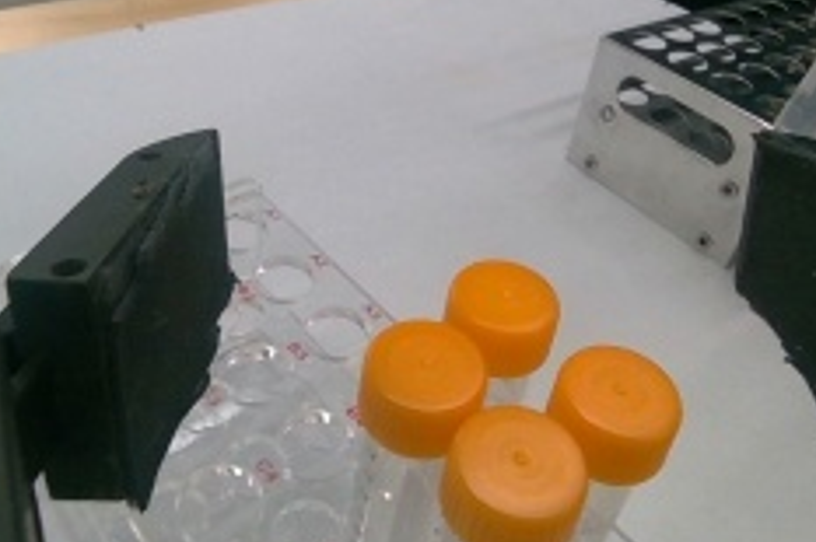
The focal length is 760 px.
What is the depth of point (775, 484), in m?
0.256
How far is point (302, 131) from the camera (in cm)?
39.9
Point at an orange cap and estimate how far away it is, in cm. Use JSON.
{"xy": [614, 396], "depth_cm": 12.3}
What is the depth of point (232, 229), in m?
0.226
